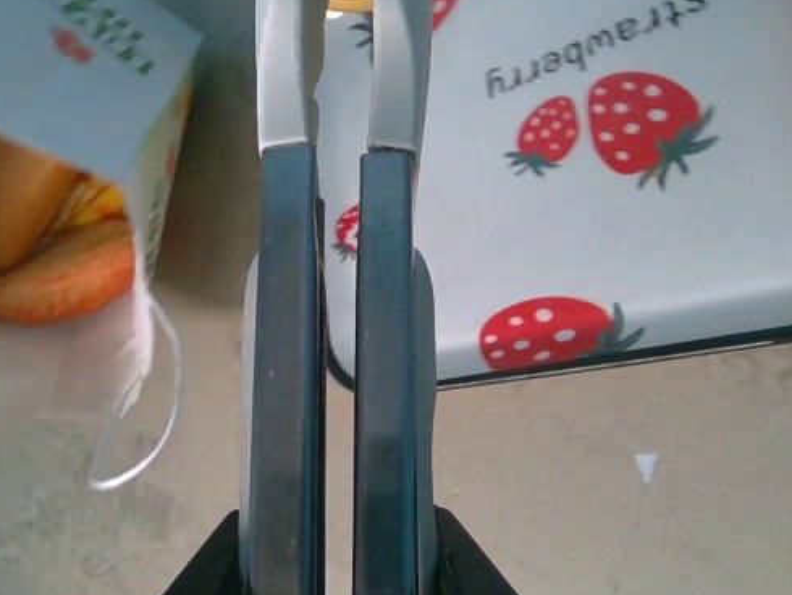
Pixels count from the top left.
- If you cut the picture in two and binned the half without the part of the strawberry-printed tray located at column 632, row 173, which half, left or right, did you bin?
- left
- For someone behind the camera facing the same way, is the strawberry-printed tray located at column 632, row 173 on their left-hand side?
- no
